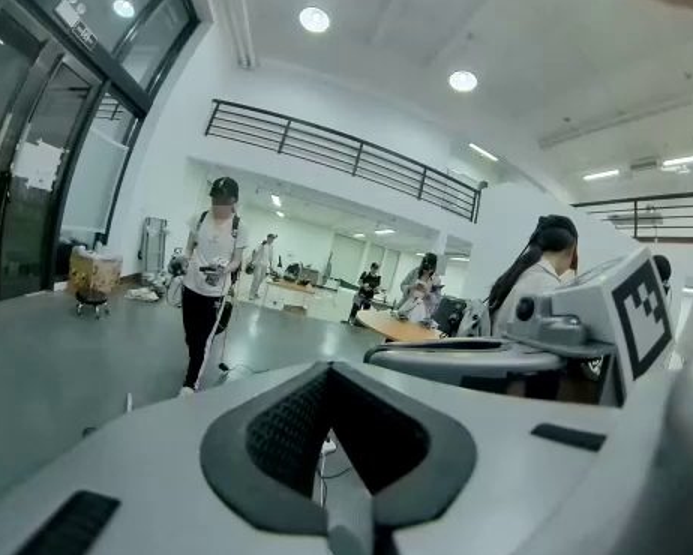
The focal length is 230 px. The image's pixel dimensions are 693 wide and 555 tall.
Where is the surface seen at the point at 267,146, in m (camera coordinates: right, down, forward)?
(-1.464, -2.464, 3.674)

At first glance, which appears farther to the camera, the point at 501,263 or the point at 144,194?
the point at 501,263

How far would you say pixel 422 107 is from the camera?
4128 millimetres

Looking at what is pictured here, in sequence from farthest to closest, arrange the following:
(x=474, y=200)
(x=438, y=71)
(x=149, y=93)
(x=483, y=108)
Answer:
(x=474, y=200) > (x=483, y=108) > (x=438, y=71) > (x=149, y=93)

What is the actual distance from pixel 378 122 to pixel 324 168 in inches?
65.92

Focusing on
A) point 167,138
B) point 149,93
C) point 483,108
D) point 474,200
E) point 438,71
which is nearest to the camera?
point 149,93

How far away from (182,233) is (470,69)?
6.544 m

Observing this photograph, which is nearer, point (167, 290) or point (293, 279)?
point (167, 290)

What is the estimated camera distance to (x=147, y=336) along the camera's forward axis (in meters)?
1.715

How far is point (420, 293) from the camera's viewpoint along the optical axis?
2.531 metres

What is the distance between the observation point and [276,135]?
3672 millimetres

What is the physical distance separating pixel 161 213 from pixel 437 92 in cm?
578.1

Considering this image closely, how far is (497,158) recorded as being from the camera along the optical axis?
5.236 metres

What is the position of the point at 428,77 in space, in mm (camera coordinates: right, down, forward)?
(1703, -3892, 3379)

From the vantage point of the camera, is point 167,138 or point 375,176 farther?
point 375,176

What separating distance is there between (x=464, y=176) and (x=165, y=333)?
24.110 ft

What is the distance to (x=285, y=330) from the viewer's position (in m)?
3.258

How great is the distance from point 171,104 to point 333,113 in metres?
2.978

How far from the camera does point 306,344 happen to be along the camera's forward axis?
9.892 feet

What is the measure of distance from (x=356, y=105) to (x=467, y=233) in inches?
149.40

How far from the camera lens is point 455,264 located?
6.325m

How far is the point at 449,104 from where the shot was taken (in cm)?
390.7

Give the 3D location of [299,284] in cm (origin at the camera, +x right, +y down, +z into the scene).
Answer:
(-100.9, 15.2, 477.6)
